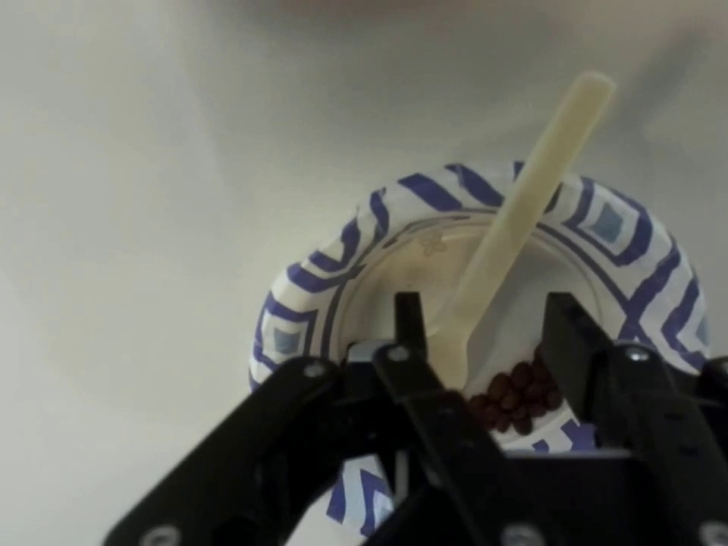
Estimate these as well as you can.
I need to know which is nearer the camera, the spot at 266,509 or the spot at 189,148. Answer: spot at 266,509
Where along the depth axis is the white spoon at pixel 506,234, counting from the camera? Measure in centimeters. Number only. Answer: 15.7
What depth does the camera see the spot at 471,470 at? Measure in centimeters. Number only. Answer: 8.1
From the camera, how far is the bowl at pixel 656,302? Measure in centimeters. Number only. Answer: 16.6
